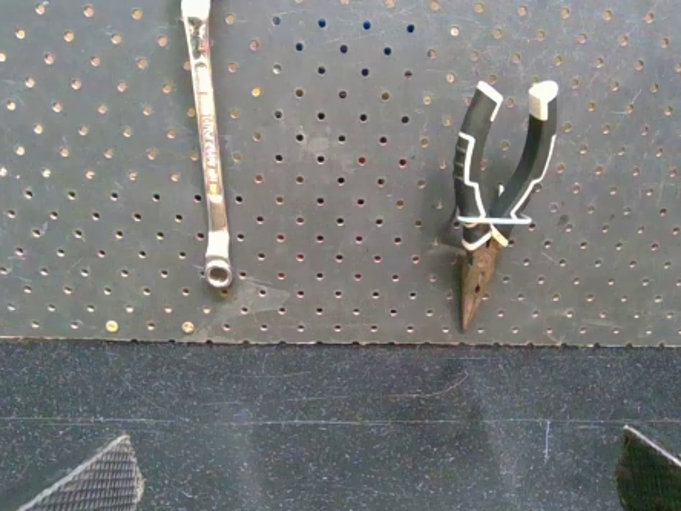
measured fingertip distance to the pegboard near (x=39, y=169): 30.5 cm
